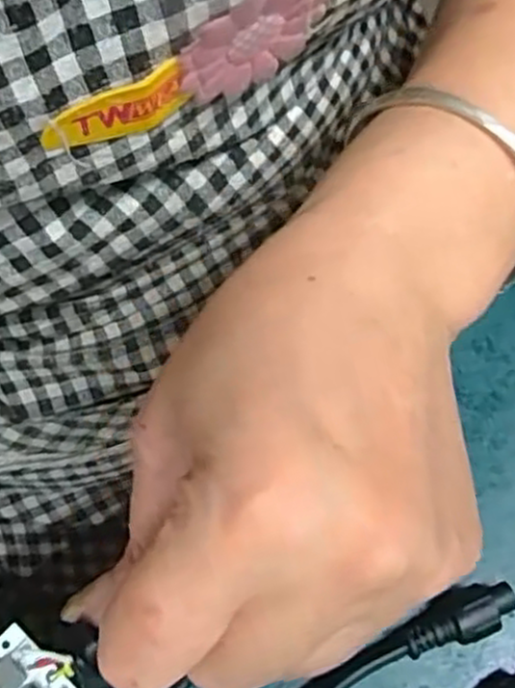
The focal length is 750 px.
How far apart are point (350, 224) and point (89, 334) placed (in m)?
0.132

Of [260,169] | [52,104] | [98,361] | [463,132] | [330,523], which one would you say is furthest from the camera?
[98,361]

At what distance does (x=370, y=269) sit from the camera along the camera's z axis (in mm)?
173

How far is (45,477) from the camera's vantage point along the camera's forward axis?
0.303m

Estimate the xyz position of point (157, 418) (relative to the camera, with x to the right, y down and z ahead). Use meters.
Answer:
(-0.023, 0.017, 0.171)

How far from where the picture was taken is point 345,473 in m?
0.141

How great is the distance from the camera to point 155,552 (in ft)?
0.469

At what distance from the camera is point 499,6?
216 mm

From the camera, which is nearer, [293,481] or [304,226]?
[293,481]

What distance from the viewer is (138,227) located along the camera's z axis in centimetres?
21.8

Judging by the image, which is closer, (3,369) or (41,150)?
(41,150)

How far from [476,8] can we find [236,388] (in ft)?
0.486

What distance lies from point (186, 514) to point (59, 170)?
90 millimetres

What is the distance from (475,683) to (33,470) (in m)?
0.181

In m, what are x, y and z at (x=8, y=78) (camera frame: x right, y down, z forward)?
(-0.050, -0.054, 0.150)

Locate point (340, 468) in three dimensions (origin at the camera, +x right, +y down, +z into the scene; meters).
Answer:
(0.016, 0.024, 0.141)

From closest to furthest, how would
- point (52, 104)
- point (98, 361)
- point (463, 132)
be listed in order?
point (52, 104)
point (463, 132)
point (98, 361)

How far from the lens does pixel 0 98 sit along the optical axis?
152 mm

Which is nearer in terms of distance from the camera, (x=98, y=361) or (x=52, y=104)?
(x=52, y=104)

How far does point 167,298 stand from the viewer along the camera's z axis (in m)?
0.275

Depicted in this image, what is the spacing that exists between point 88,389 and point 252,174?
102 mm

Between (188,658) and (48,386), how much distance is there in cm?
15.3

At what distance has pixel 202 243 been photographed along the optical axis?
27.1cm
